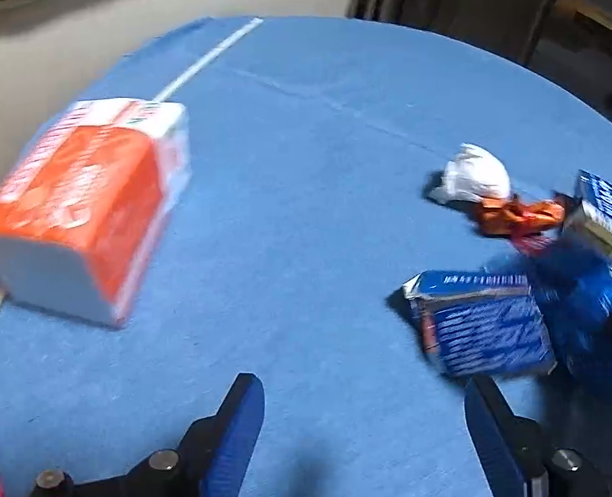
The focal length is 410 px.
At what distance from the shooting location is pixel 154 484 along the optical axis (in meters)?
0.068

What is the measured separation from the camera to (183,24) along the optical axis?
52.9 centimetres

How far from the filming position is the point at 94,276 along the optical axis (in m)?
0.181

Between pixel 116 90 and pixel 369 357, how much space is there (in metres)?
0.392

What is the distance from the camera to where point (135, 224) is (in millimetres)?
215

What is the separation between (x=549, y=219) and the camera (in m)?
0.273

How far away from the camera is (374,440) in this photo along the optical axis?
7.29 inches

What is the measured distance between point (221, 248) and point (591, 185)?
32.5 centimetres

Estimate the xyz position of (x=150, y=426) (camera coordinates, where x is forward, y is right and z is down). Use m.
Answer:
(0.180, -0.081, 0.087)

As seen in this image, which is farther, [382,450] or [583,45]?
[583,45]

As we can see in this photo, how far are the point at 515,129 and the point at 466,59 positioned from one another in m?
0.219

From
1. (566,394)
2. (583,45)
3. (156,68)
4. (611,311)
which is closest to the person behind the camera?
(611,311)

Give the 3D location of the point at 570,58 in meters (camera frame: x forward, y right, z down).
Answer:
(2.121, 1.747, -1.364)

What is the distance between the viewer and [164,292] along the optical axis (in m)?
0.233

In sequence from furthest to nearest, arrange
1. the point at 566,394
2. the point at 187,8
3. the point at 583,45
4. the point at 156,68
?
1. the point at 583,45
2. the point at 187,8
3. the point at 156,68
4. the point at 566,394

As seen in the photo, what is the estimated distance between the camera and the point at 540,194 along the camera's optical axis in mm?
341

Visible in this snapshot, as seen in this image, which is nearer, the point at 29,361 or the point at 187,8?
the point at 29,361

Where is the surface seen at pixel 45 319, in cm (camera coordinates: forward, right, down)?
(21.1, -16.4, 3.9)

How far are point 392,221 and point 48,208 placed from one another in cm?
22.6

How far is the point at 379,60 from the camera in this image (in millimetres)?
505

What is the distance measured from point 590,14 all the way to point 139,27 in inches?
102.84

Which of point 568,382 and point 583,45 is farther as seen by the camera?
point 583,45

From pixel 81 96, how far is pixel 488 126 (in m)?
0.468
